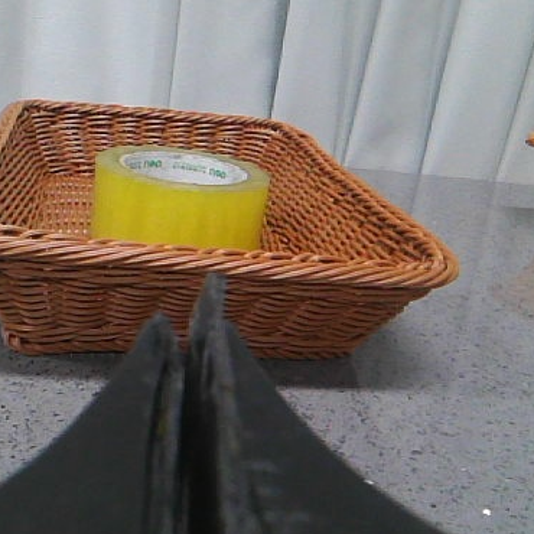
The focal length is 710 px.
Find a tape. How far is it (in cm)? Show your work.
Pixel: (166, 195)
Edge pixels: (95, 190), (266, 202)
Size in pixels = sqrt((266 - 95)**2 + (202 - 190)**2) = 171 px
Actual size ~ 10.4 cm
Depth = focal length * actual size / size in pixels = 710 * 10.4 / 171 = 43.2 cm
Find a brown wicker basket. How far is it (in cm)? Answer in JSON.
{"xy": [303, 274], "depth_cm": 29.9}
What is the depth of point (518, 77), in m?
0.809
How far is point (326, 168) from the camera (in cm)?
49.4
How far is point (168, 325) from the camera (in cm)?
11.3
